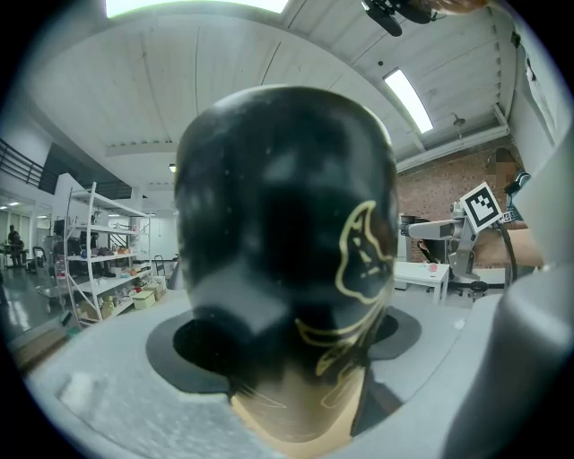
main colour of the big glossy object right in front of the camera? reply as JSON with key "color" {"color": "black"}
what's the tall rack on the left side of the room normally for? It's used for storing things on its shelves.
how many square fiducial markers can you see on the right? There is one square fiducial marker.
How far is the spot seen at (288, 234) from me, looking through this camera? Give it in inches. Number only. 3.7
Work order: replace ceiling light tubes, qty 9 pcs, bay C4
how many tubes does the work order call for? The work order calls for 9 pcs.
